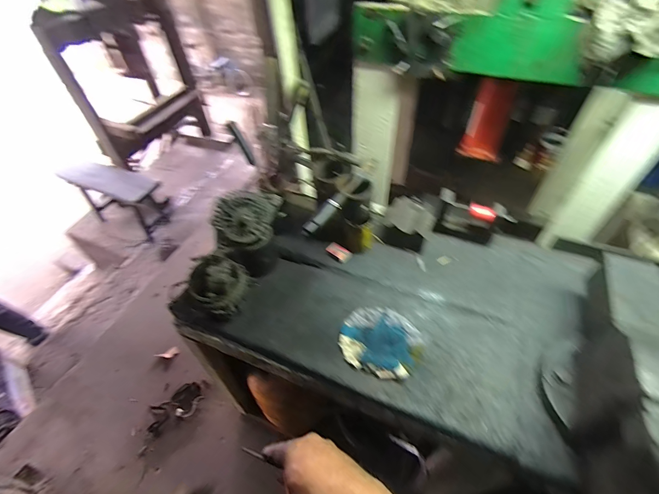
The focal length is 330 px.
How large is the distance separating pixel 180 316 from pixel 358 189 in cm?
55.8

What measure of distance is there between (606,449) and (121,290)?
7.925 ft

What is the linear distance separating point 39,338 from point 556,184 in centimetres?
281.8

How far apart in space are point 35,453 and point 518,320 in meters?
1.842

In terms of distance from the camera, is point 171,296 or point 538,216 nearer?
point 171,296

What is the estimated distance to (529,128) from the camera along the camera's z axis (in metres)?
1.197

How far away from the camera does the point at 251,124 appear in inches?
91.37

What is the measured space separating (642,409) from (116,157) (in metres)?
2.874

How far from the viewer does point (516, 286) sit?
876 mm

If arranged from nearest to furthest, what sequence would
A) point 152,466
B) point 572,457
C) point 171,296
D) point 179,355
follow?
point 572,457, point 171,296, point 152,466, point 179,355

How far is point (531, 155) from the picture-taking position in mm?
1233

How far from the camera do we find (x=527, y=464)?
2.008ft

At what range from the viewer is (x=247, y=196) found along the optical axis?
79.6 centimetres

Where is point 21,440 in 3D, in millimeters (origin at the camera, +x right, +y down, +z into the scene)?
(-1276, 804, 1369)

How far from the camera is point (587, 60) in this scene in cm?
67.0

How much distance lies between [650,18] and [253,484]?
1.654 m

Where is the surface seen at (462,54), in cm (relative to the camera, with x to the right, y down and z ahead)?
(32.4, -46.7, 79.2)

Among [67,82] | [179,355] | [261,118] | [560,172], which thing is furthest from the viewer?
[261,118]

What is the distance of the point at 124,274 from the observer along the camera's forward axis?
2.201 meters

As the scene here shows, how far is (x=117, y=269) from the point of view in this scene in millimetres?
2265

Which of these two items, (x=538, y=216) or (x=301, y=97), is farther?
(x=538, y=216)

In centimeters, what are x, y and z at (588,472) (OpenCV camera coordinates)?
(44.8, 39.1, 55.7)

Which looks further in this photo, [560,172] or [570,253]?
[560,172]
